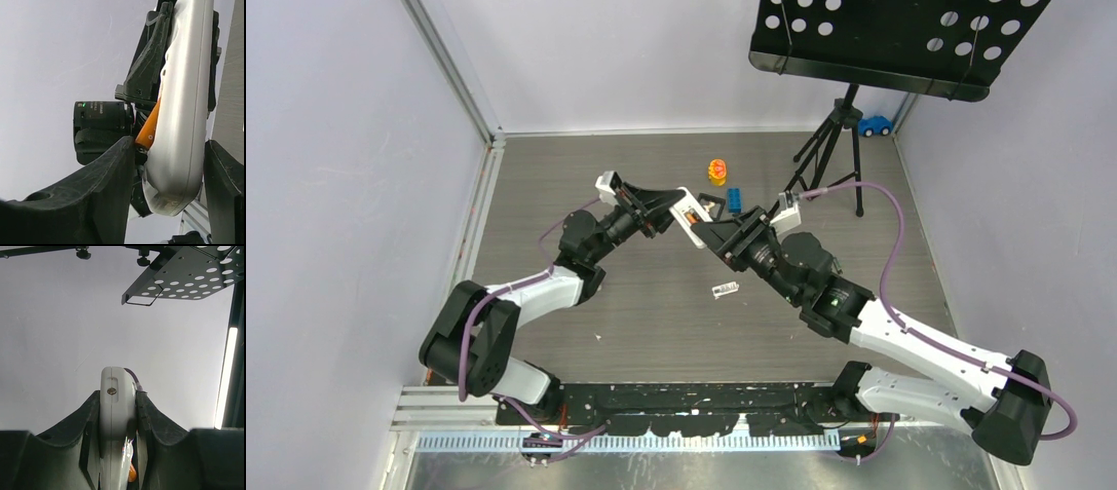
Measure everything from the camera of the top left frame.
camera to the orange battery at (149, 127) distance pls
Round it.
0.15m

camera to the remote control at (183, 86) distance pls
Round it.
0.13m

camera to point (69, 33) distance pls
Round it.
0.74m

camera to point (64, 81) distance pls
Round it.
0.75m

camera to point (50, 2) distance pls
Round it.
0.73m

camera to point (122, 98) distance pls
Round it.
0.24m

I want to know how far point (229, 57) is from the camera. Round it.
0.69m

